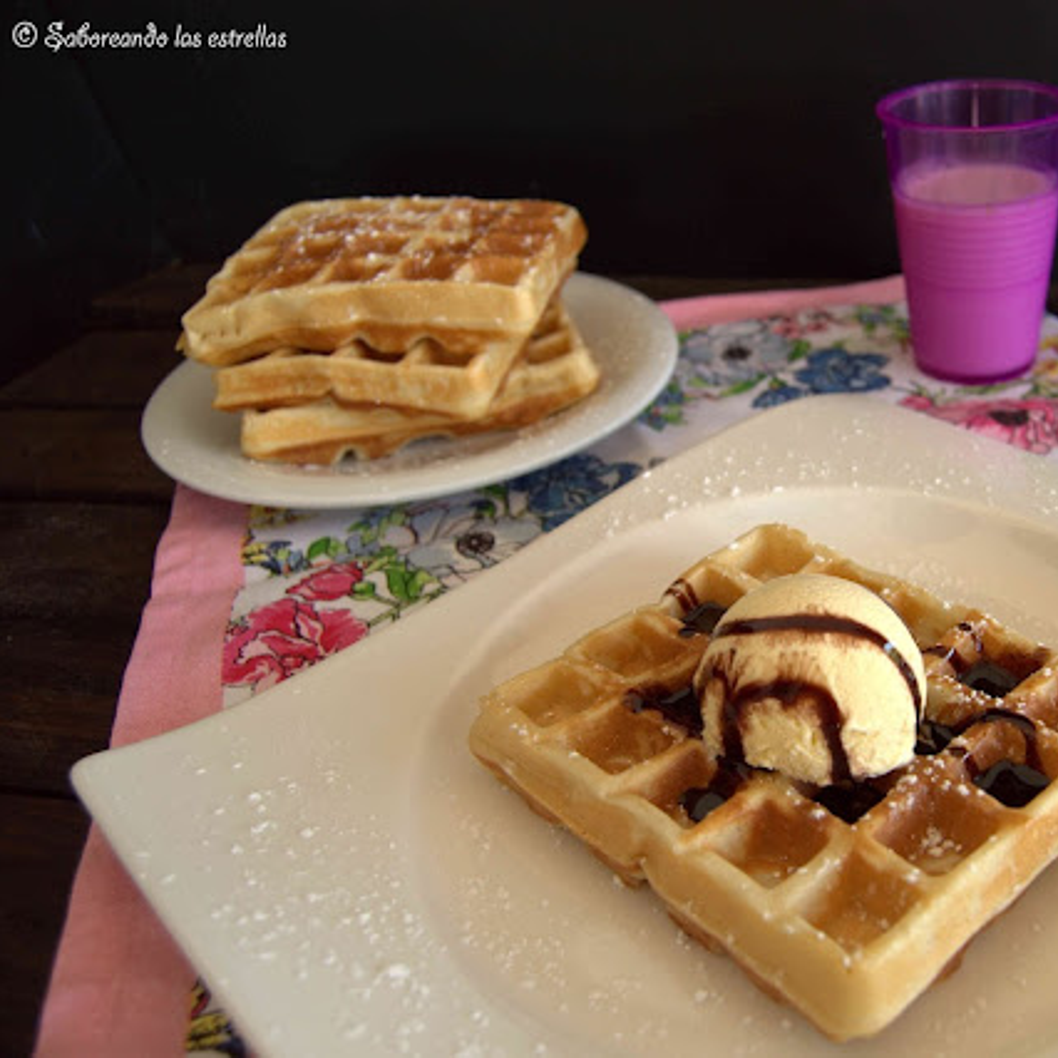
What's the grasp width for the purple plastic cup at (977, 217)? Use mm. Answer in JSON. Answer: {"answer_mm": 56}
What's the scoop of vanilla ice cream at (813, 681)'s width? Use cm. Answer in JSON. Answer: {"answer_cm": 5.2}
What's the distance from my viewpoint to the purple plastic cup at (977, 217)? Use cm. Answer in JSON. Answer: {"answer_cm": 58.7}
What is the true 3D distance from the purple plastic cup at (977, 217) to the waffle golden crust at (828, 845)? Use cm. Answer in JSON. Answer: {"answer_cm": 27.1}
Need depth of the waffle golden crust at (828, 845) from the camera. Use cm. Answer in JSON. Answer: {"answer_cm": 39.0}
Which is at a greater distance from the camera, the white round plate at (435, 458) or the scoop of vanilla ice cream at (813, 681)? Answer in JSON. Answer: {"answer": "white round plate"}
